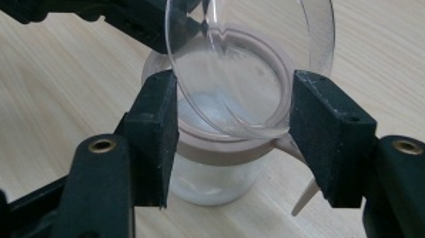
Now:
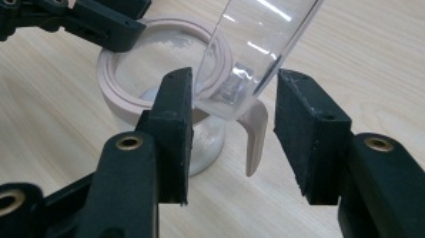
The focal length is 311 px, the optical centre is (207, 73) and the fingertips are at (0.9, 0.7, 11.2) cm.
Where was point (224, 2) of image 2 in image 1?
[261, 5]
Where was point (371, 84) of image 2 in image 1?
[420, 117]
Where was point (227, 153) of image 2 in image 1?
[264, 180]
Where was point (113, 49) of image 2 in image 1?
[158, 49]
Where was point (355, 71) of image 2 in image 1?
[403, 100]
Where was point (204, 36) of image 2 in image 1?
[261, 53]
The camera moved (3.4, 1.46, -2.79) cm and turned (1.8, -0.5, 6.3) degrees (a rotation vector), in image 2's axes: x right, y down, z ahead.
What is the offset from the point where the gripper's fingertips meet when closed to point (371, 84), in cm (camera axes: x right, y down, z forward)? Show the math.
Same point in image 1: (420, 117)
Lens distortion: small
With the camera's turn undone = (420, 117) rotated by (-1.8, 0.5, -6.3) degrees = (429, 103)
Disparity in x = 429 - 371 = 58 px
Pixels from centre = 429 - 207 = 222 px
Depth = (focal length * move right - pixels from centre * move ahead) / disparity = (311 * 3.4 - 222 * (-2.79)) / 58 = (1057.4 - (-619.38)) / 58 = 1676.78 / 58 = 28.9 cm
Right of the camera = (x - centre x) * depth / focal length = (371 - 207) * 28.9 / 311 = 15.2 cm
Down from the camera = (y - centre y) * depth / focal length = (84 - 73) * 28.9 / 311 = 1.0 cm
Offset = (right, down, depth) - fingertips = (15.2, 1.0, 28.9) - (0.9, 0.7, 11.2) = (14.3, 0.3, 17.7) cm
Between the fingers? no
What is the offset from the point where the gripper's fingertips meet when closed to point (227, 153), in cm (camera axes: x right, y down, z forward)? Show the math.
Same point in image 1: (264, 180)
Lens distortion: small
With the camera's turn undone = (264, 180) rotated by (-1.8, 0.5, -6.3) degrees = (280, 184)
Disparity in x = 280 - 227 = 53 px
Pixels from centre = 280 - 207 = 73 px
Depth = (focal length * move right - pixels from centre * move ahead) / disparity = (311 * 3.4 - 73 * (-2.79)) / 53 = (1057.4 - (-203.67)) / 53 = 1261.07 / 53 = 23.8 cm
Right of the camera = (x - centre x) * depth / focal length = (227 - 207) * 23.8 / 311 = 1.5 cm
Down from the camera = (y - centre y) * depth / focal length = (153 - 73) * 23.8 / 311 = 6.1 cm
Offset = (right, down, depth) - fingertips = (1.5, 6.1, 23.8) - (0.9, 0.7, 11.2) = (0.6, 5.4, 12.6) cm
Between the fingers? no
